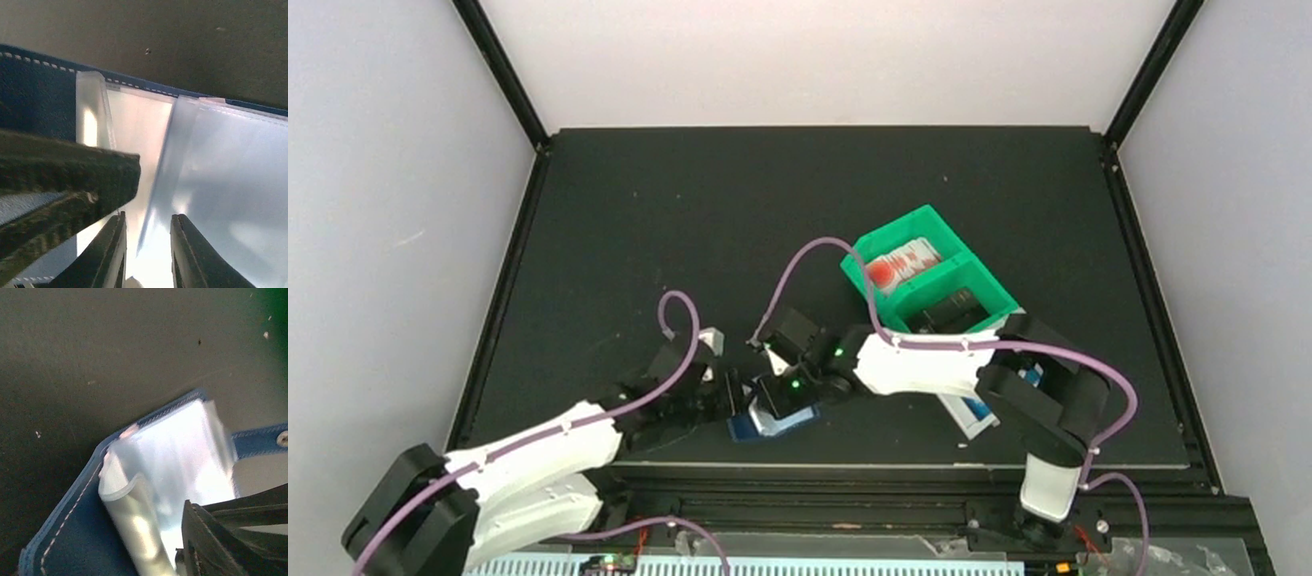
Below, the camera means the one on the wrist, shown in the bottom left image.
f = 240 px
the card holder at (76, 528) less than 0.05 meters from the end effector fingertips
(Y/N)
Y
